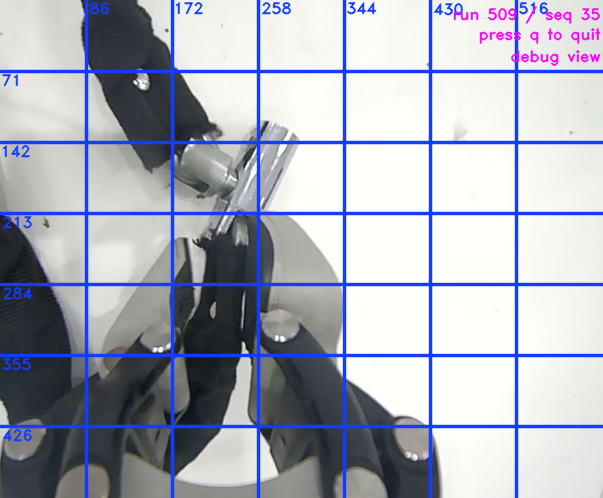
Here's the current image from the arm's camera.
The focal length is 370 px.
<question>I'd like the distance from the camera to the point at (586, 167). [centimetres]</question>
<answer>23.1 cm</answer>
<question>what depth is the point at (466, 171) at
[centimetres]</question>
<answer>19.4 cm</answer>
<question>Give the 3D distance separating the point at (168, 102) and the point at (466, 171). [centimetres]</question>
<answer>14.8 cm</answer>
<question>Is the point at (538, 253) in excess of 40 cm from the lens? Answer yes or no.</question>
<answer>No</answer>
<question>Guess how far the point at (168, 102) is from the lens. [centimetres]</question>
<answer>11.3 cm</answer>
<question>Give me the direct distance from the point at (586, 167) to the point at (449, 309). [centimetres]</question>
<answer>12.2 cm</answer>
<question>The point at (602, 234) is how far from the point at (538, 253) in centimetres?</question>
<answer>5.7 cm</answer>
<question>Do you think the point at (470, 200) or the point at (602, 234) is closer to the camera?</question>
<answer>The point at (470, 200)</answer>
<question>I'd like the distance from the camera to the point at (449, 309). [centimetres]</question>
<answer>20.3 cm</answer>
